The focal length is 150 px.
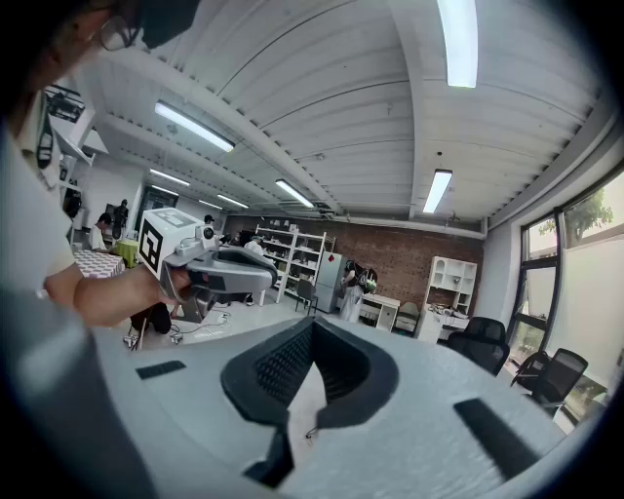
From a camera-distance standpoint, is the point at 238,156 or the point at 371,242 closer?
the point at 238,156

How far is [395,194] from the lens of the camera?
8.780 ft

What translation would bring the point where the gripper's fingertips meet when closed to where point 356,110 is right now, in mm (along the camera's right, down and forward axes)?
(447, -1435, 1071)

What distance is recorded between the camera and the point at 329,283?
355.8 cm

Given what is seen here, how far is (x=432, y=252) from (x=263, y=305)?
13.423 ft

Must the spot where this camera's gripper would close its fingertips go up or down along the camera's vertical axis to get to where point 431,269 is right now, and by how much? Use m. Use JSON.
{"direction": "down", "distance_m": 0.530}

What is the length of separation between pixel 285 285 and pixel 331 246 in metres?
1.788

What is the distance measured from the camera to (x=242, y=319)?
223.3 cm

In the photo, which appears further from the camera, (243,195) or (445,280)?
(243,195)

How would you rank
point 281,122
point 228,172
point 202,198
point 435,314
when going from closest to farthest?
point 281,122, point 435,314, point 228,172, point 202,198

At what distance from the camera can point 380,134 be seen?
140.8cm

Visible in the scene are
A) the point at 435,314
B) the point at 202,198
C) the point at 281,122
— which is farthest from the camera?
the point at 202,198

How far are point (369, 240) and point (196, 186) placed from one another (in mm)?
6331

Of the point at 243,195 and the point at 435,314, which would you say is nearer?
the point at 435,314

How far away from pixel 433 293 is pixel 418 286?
387mm

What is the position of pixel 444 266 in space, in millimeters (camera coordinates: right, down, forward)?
(2804, 490, 2532)

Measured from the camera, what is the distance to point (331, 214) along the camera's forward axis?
4.092m

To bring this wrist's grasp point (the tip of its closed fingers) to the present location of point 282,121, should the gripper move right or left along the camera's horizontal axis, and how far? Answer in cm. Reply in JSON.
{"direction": "left", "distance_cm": 39.2}

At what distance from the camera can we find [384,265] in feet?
11.378

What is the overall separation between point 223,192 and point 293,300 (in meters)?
4.693

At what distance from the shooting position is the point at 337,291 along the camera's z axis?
3654 mm

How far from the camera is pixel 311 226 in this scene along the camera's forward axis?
191.36 inches

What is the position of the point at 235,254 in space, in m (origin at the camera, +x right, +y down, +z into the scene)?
(-0.114, 0.016, 0.198)

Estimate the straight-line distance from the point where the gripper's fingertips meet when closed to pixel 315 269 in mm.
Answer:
3733

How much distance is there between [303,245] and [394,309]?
3.146m

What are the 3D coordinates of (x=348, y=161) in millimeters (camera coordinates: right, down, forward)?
(545, -1297, 2097)

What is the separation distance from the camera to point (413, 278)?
9.967ft
